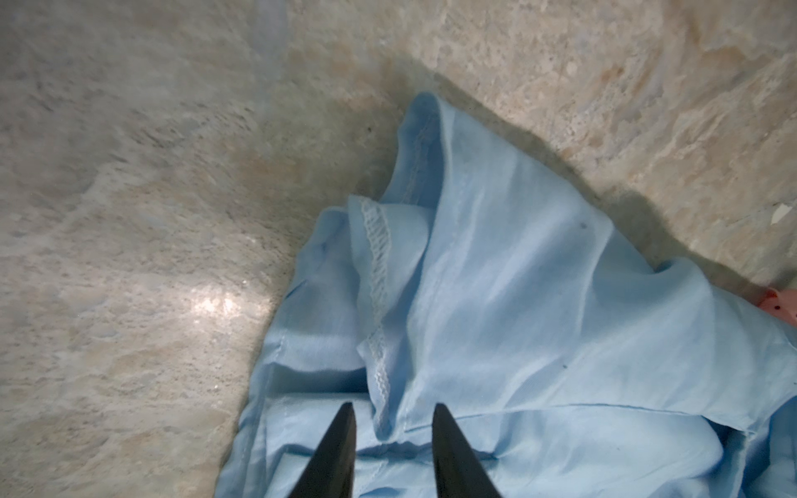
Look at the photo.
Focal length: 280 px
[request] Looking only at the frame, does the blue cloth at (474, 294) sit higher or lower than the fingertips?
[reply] Higher
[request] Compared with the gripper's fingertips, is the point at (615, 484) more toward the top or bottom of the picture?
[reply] Bottom
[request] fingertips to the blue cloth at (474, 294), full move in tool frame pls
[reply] Right: 3.1 cm, up: 3.0 cm and forward: 2.4 cm
